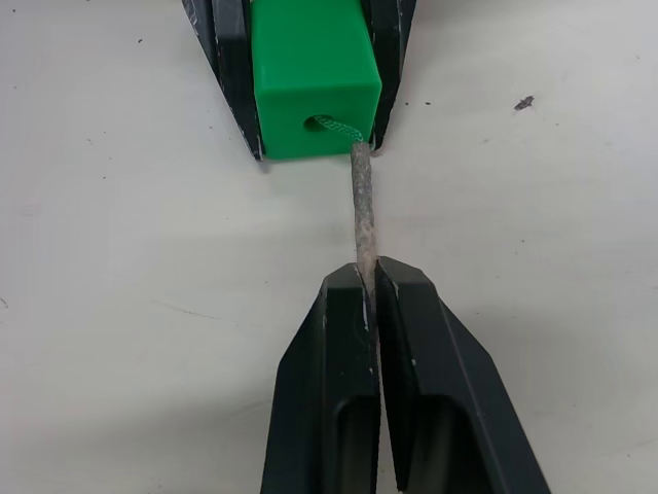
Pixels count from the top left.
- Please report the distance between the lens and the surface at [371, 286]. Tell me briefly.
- Approximately 100 mm.
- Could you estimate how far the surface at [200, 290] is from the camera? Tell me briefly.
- Around 100 mm.
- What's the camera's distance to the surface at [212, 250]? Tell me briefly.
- Depth: 104 mm.
